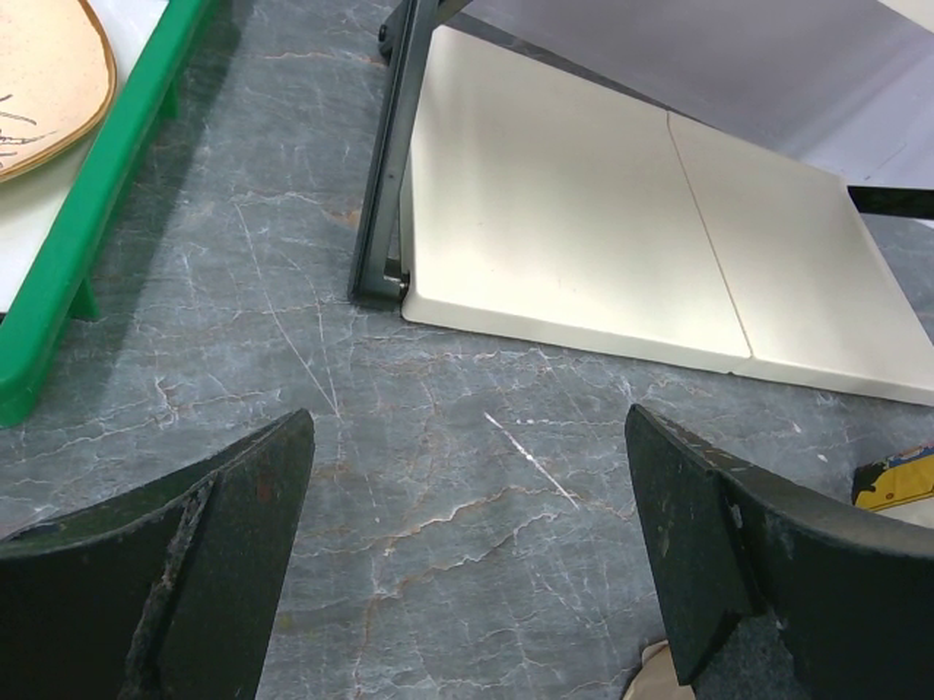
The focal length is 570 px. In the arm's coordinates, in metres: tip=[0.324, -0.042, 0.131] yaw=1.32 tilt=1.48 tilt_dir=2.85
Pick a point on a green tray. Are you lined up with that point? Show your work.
Green tray: pixel (53, 295)
Where the gripper would land, going straight down: (361, 544)
Error right in the image ≈ -0.122 m
Error up in the image ≈ 0.049 m
Image right, in the arm's axes = (cos(yaw), sin(yaw)) = (cos(1.32), sin(1.32)) = (0.248, 0.969)
Image up, in the arm's axes = (-sin(yaw), cos(yaw)) = (-0.969, 0.248)
Move = error right × image right + error up × image up = -0.122 × (0.248, 0.969) + 0.049 × (-0.969, 0.248) = (-0.078, -0.106) m
Goal = tip + move = (0.324, -0.042) + (-0.078, -0.106) = (0.246, -0.148) m
Distance to move = √((-0.078)² + (-0.106)²) = 0.132 m
Lined up (within 0.02 m)? 0.132 ≥ 0.02, so no
